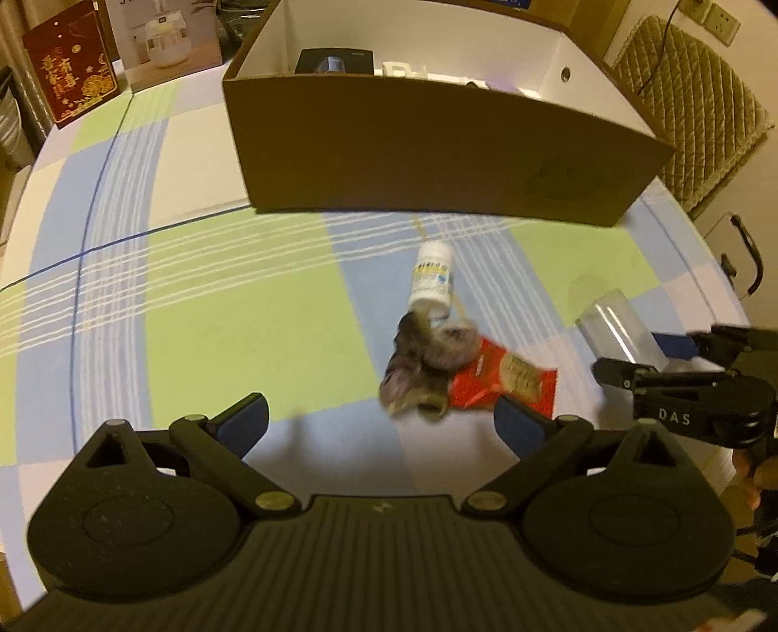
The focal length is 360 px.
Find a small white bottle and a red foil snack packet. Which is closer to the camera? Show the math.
Small white bottle: pixel (431, 284), depth ≈ 22.5 cm
Red foil snack packet: pixel (498, 372), depth ≈ 19.6 cm
Depths: 19.6 < 22.5
Closer: red foil snack packet
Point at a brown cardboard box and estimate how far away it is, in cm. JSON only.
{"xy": [552, 148], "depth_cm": 22.0}
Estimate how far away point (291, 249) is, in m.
0.26
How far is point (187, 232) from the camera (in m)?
0.26
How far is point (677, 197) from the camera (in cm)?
62.8
